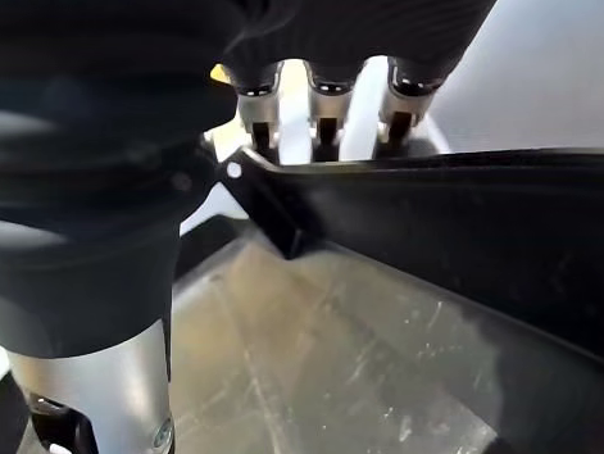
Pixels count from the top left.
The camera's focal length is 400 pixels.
Input: Does point (45, 225) appear deeper in the image than point (566, 253)?
Output: no
Input: What depth does the camera see point (177, 144) at, in millimeters? Roughly is fine.
Output: 58 millimetres
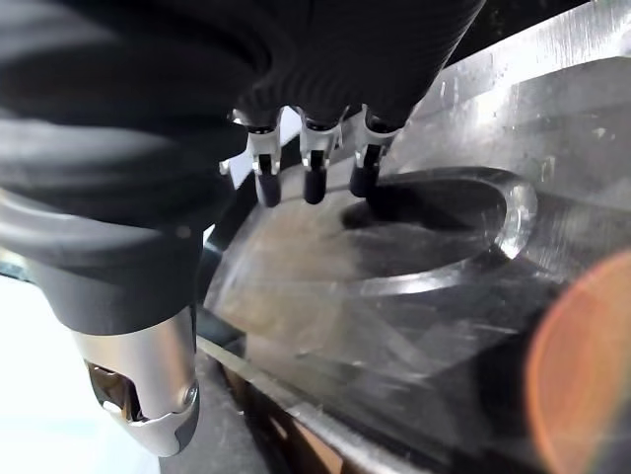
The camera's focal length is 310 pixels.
Input: What depth does the camera see point (345, 397) at, in millimeters? Roughly is fine.
Output: 125 millimetres
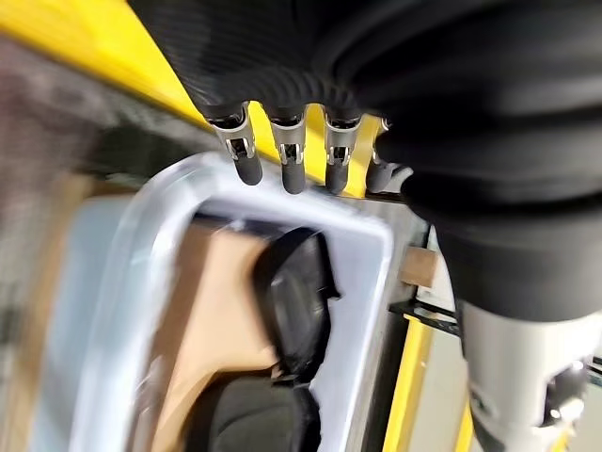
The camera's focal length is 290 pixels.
Input: What depth does the camera see point (316, 78) at, in millimeters? Roughly is fine.
Output: 73 millimetres
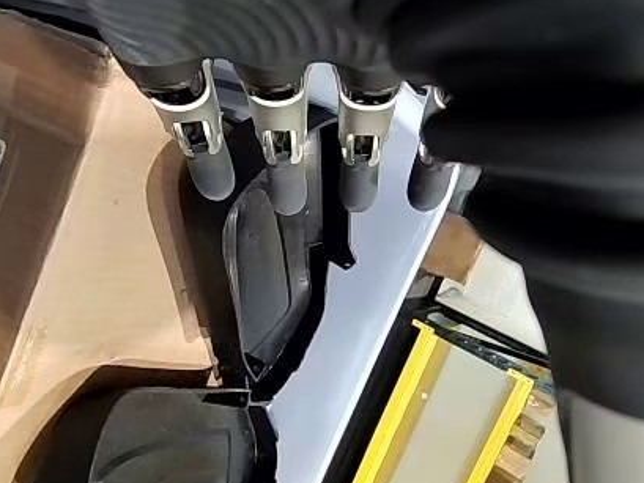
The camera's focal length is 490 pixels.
Input: What depth does the camera see point (76, 40) at, in millimeters? Roughly is fine.
Output: 241 millimetres
